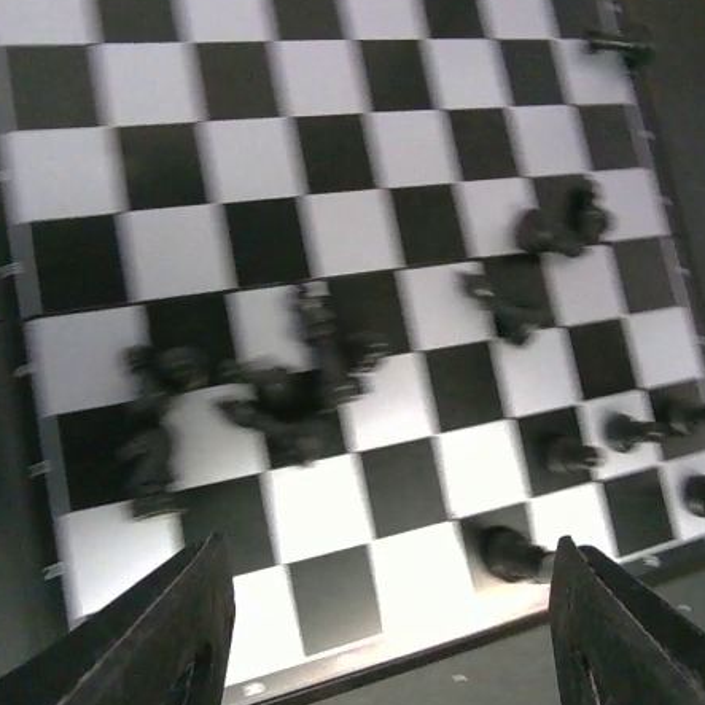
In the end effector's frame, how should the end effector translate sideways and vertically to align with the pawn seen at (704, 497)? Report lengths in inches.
right by 4.9 inches; down by 3.4 inches
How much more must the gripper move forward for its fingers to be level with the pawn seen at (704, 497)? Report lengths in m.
roughly 0.132 metres
